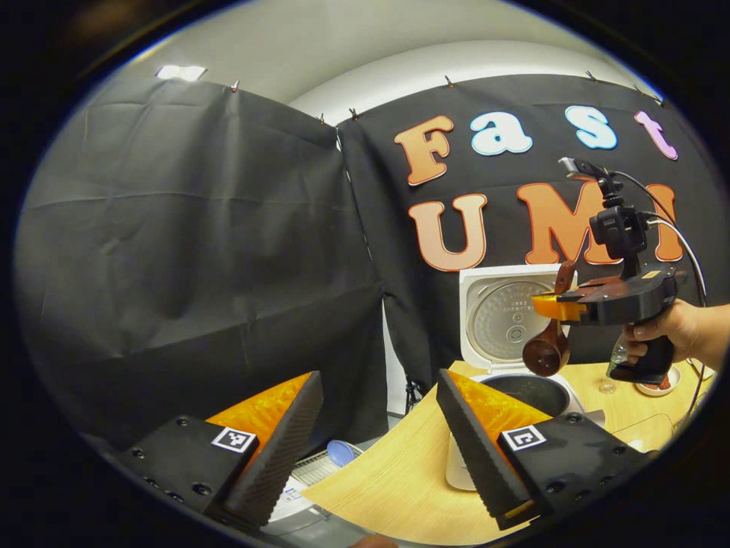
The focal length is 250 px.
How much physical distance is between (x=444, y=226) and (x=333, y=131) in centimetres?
93.7

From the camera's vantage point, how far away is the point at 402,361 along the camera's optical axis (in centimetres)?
122.2

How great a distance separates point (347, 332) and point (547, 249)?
83.1 cm

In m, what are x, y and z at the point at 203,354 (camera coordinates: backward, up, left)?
(-0.447, -0.210, 0.380)

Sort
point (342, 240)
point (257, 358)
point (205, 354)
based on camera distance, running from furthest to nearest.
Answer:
point (342, 240) → point (257, 358) → point (205, 354)

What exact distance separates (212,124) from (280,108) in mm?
422

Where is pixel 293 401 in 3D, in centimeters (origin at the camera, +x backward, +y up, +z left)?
(-10.4, -7.3, 3.7)

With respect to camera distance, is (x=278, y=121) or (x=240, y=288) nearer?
(x=240, y=288)

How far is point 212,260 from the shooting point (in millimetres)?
538

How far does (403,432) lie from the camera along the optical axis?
1.695 ft

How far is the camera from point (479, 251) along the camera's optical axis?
85.3cm

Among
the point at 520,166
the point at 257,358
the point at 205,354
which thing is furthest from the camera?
the point at 520,166

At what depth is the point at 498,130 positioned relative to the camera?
682 millimetres

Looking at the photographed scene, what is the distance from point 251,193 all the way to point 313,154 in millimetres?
508

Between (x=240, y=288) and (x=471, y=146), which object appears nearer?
(x=240, y=288)

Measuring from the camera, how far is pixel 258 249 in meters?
0.67

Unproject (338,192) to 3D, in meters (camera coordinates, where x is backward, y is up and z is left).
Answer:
(-1.105, 0.447, 0.132)

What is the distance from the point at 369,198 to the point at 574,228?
3.076 ft

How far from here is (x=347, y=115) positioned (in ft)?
3.89

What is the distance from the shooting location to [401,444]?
0.46 m

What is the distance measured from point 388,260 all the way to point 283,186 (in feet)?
2.05

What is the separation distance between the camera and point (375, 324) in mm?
1159

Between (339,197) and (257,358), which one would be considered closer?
(257,358)
